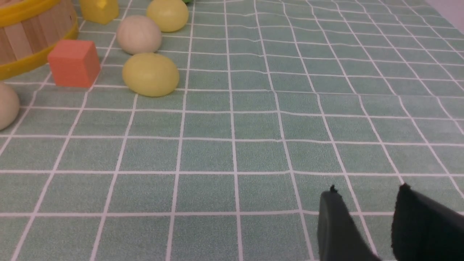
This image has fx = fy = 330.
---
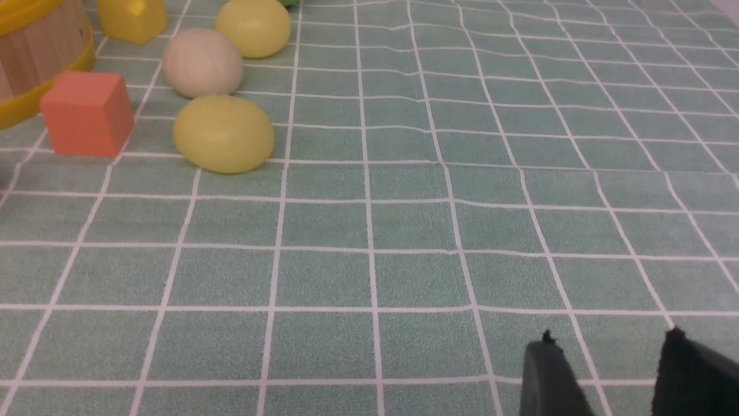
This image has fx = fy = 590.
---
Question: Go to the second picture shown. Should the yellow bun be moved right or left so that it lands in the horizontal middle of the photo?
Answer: Right.

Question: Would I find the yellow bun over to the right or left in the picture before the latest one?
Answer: Left.

